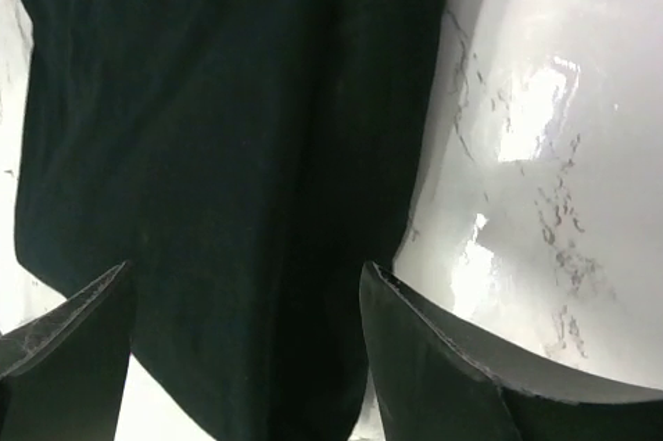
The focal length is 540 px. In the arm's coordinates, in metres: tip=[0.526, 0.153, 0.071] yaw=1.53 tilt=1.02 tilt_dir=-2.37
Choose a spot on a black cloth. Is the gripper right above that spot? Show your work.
Black cloth: pixel (233, 56)
Going straight down, the gripper lands at: (319, 256)
Offset right in the image ≈ -0.035 m
Offset up in the image ≈ 0.061 m
Image right, in the arm's axes = (cos(yaw), sin(yaw)) = (cos(1.53), sin(1.53)) = (0.041, 0.999)
Image up, in the arm's axes = (-sin(yaw), cos(yaw)) = (-0.999, 0.041)
Move = offset right * image right + offset up * image up = -0.035 * (0.041, 0.999) + 0.061 * (-0.999, 0.041) = (-0.062, -0.032) m
Goal = tip + move = (0.526, 0.153) + (-0.062, -0.032) = (0.464, 0.121) m
Distance to move = sqrt((-0.062)^2 + (-0.032)^2) = 0.070 m
Lined up (within 0.02 m)? 0.070 >= 0.02, so no
